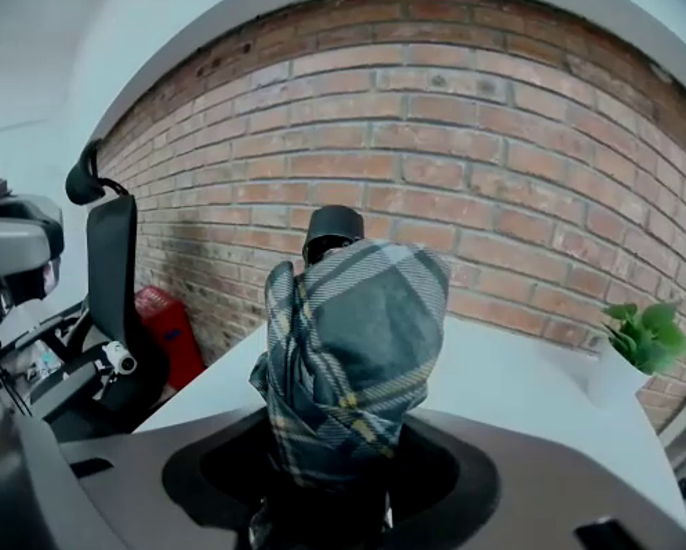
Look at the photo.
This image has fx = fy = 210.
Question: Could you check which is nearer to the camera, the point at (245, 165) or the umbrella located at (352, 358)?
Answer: The umbrella located at (352, 358) is the nearer one.

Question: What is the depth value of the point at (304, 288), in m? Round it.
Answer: I'd say 0.08 m.

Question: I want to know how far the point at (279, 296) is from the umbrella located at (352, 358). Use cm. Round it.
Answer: It's about 4 cm.

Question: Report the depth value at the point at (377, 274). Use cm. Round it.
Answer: About 7 cm from the camera.

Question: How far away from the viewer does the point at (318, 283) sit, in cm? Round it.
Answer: Approximately 8 cm.

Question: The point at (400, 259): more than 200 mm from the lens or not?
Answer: no

